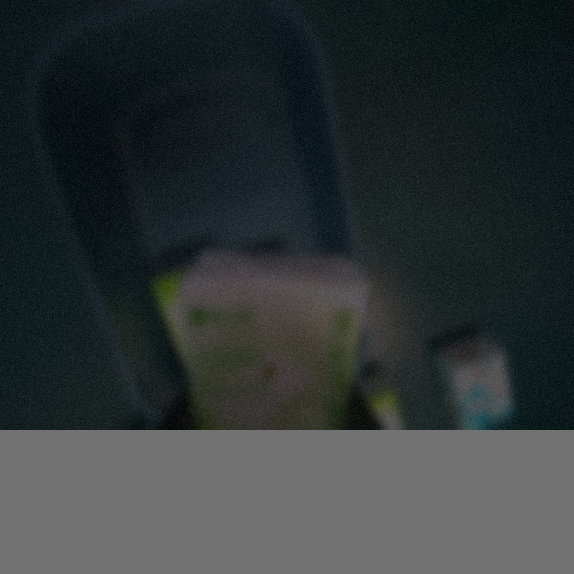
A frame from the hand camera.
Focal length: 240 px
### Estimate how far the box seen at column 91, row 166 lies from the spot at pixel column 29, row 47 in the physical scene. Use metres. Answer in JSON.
{"answer_m": 0.111}

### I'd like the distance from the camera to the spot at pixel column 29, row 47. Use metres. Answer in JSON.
{"answer_m": 0.176}

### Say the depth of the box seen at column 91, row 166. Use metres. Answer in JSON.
{"answer_m": 0.152}

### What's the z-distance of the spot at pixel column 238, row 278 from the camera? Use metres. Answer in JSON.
{"answer_m": 0.060}

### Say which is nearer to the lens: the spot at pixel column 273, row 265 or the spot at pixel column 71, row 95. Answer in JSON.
{"answer": "spot at pixel column 273, row 265"}

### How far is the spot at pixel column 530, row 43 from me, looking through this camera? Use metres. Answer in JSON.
{"answer_m": 0.222}

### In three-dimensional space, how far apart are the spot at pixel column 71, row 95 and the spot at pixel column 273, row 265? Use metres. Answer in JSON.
{"answer_m": 0.160}

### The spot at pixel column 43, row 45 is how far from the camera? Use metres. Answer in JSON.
{"answer_m": 0.177}

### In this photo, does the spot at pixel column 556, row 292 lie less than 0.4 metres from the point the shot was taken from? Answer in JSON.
{"answer": true}

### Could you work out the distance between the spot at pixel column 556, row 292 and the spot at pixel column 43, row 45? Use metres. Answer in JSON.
{"answer_m": 0.494}

